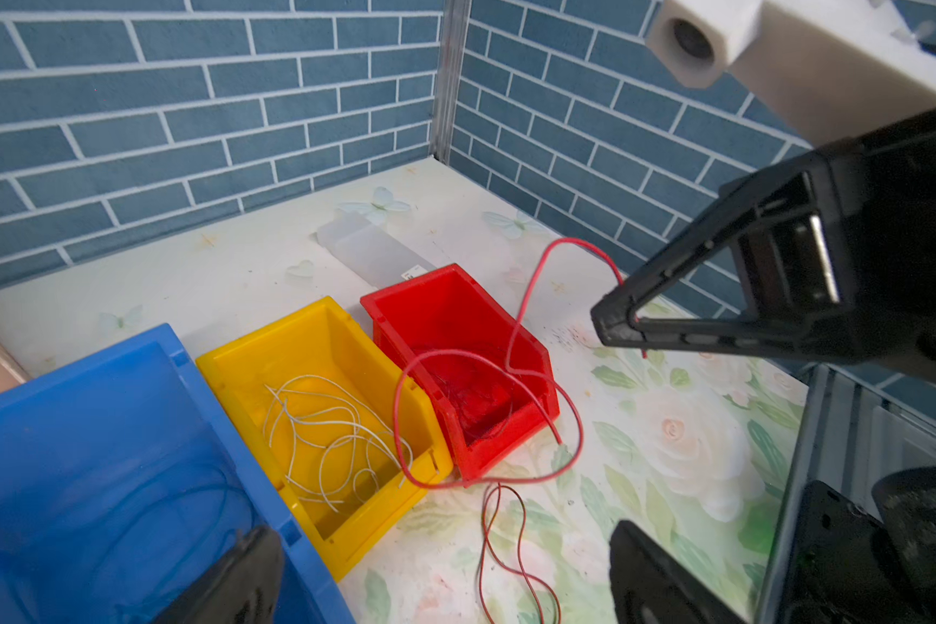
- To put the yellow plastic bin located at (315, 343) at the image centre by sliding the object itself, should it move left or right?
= right
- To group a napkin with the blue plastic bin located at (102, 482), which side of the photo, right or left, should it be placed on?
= left
